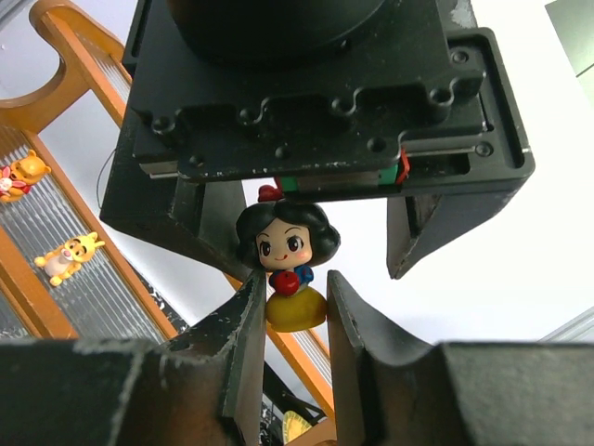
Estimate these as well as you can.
> What's the extra depth of point (29, 247) beyond point (191, 208), in centimetres? Answer in JSON.
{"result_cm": 20.7}
> Can you see whether point (0, 143) or point (393, 32) is farther from the camera? Answer in JSON.
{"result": "point (0, 143)"}
> Determine whether point (232, 152) is positioned at a distance of less than 6 centimetres from the camera. Answer in JSON.
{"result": false}
